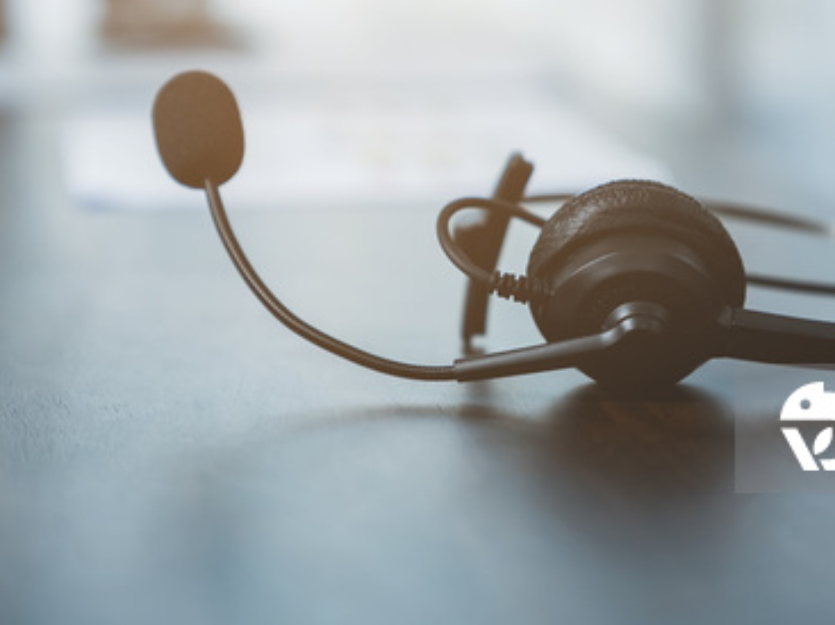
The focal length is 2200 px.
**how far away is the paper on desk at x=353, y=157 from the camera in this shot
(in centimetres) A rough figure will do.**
The depth is 95 centimetres.

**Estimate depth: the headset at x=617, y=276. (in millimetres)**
About 581 millimetres from the camera.

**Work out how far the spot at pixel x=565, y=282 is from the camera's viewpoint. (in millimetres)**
That's 588 millimetres.

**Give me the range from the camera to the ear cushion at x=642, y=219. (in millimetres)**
About 585 millimetres from the camera.

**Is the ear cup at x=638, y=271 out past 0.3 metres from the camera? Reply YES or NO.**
YES

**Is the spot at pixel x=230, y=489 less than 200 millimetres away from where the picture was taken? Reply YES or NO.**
NO

